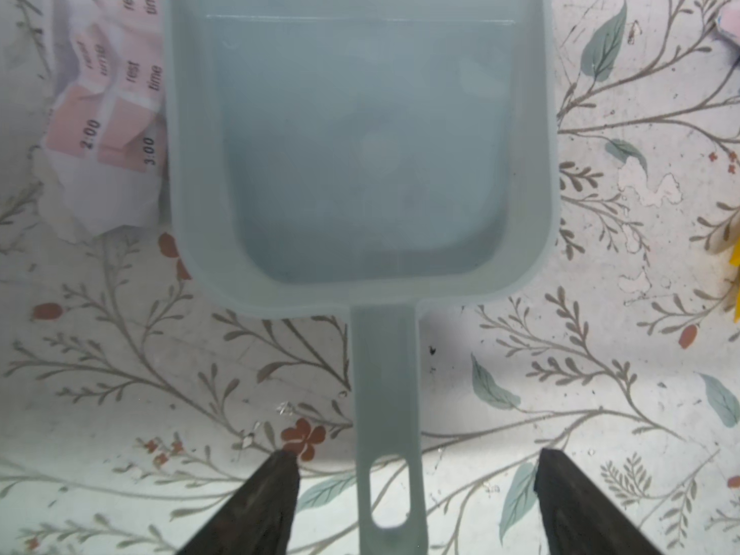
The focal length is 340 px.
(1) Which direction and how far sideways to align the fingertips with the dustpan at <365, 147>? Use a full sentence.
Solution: For the fingers to line up with the dustpan at <365, 147>, the hand should shift 18 millimetres left.
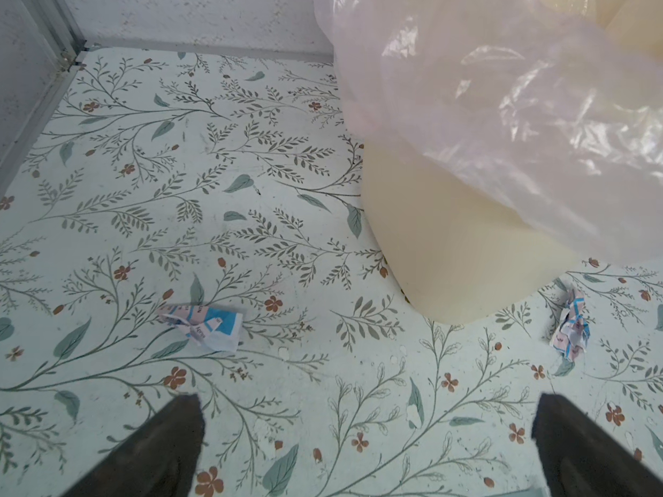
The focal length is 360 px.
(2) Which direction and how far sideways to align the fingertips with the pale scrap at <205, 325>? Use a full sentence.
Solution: For the fingers to line up with the pale scrap at <205, 325>, the hand should shift 129 millimetres left.
